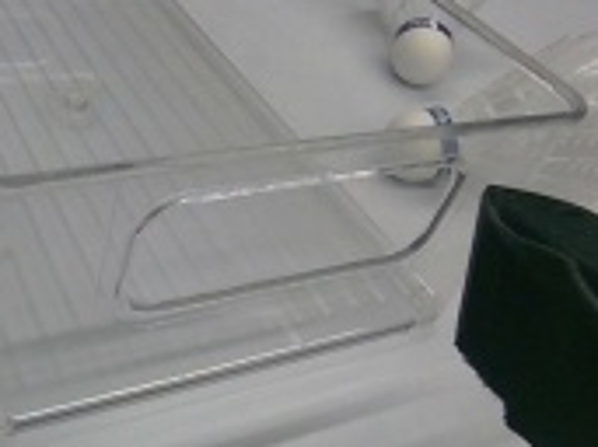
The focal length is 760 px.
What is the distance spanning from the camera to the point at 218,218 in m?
0.246

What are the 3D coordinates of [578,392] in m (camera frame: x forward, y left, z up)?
(0.089, -0.030, -0.019)

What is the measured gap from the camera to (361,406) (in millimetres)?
209

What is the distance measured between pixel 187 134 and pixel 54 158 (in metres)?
0.053

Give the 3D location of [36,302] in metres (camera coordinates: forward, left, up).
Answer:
(0.138, 0.050, -0.015)

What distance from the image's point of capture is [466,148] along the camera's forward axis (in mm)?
179

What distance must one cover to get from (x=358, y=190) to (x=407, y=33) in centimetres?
10.7

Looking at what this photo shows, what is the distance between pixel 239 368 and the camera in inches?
8.03

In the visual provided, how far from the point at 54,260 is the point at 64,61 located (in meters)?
0.182

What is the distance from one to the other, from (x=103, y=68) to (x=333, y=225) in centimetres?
11.4

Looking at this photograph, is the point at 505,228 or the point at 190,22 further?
the point at 190,22

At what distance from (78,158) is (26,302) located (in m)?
0.119

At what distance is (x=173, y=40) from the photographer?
33.1cm

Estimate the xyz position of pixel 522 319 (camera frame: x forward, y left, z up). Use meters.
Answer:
(0.097, -0.026, -0.012)

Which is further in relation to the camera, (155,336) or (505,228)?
(155,336)

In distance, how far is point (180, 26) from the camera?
0.343 m

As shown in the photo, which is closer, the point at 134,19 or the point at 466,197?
the point at 466,197

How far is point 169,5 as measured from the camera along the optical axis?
35.7 centimetres

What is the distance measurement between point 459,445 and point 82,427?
0.329ft

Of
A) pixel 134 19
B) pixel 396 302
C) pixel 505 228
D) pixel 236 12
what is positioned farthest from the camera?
pixel 236 12

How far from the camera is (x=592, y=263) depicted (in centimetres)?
9.0

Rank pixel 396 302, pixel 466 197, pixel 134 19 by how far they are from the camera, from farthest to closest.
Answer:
pixel 134 19
pixel 396 302
pixel 466 197

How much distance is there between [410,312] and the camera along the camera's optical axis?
0.239 m
